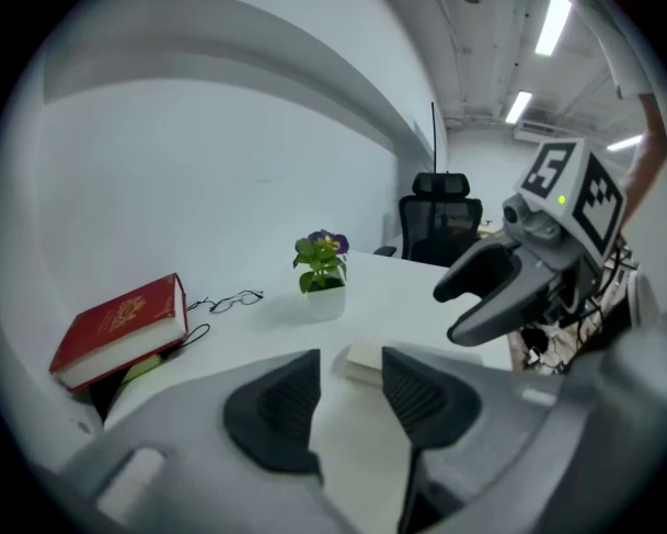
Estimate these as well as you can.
If I'm looking through this camera, how far away is the spot at x=367, y=361?
Approximately 174mm.
How far away from the viewer does pixel x=351, y=365 sit?
Approximately 177mm.
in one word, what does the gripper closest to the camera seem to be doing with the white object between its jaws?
grasping
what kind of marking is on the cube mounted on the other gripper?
black and white square tag patterns
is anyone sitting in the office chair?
no, it's empty
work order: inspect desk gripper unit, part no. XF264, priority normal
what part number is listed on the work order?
the part number listed is XF264.
